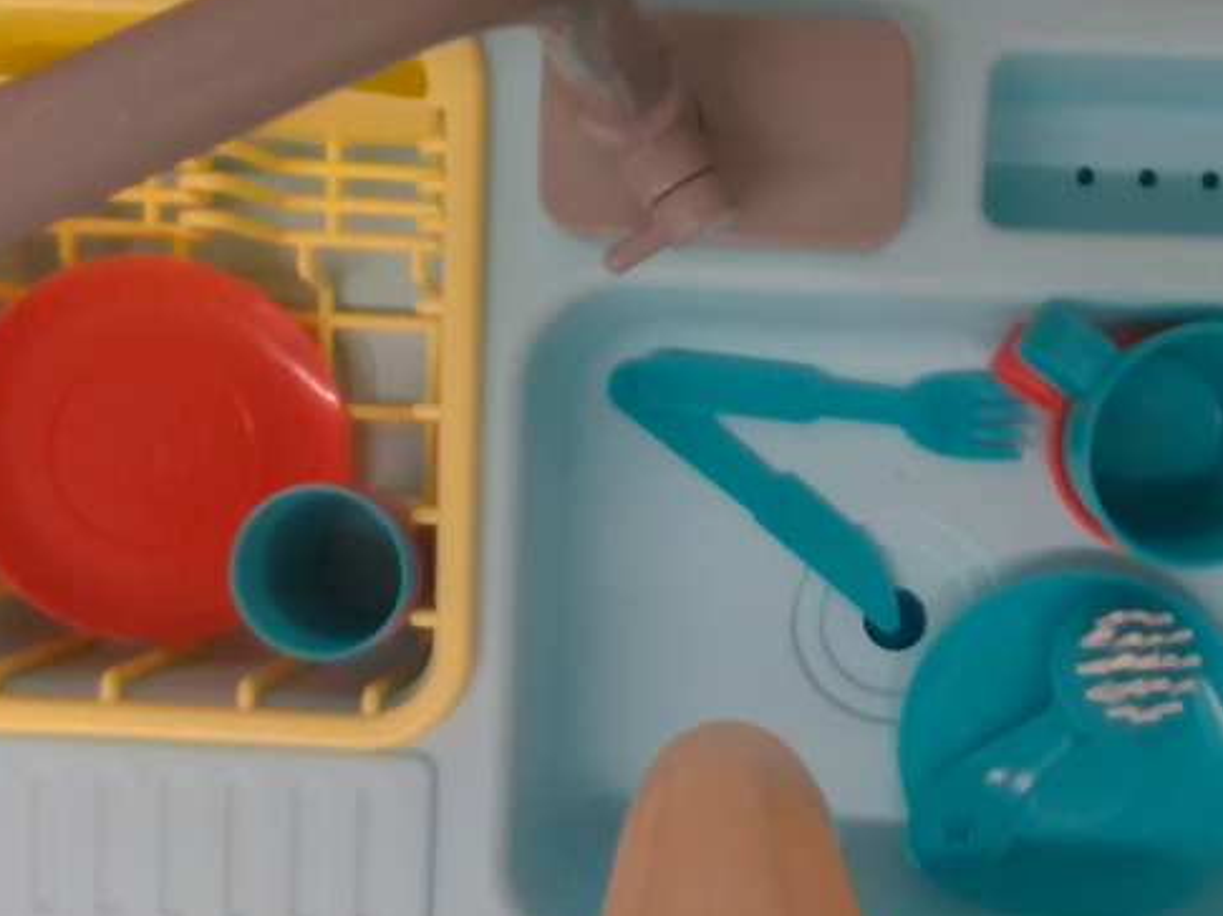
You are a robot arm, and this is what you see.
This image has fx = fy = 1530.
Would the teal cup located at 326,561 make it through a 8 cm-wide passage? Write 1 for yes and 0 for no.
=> 1
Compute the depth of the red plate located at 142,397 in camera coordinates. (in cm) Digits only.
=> 40.8
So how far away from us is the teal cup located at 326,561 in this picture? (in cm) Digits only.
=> 41.3
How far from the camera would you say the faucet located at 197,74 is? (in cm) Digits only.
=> 20.0
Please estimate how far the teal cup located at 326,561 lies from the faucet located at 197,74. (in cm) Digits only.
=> 22.4
